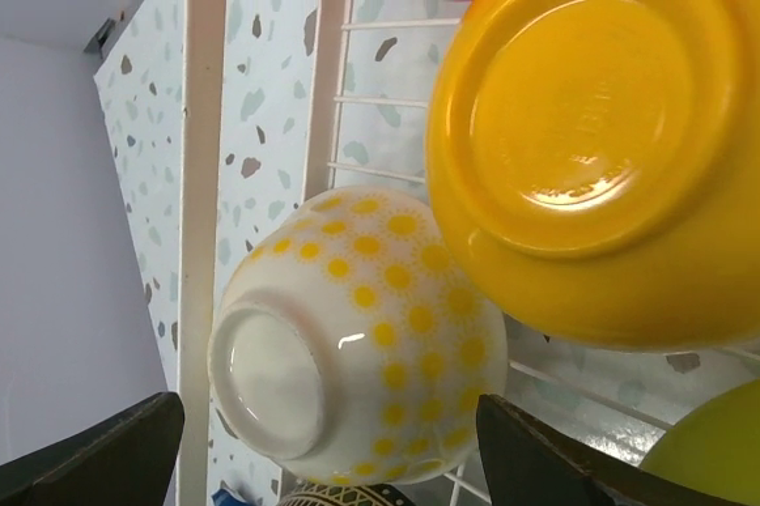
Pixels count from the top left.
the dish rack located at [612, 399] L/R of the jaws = right
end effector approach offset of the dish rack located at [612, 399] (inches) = 1
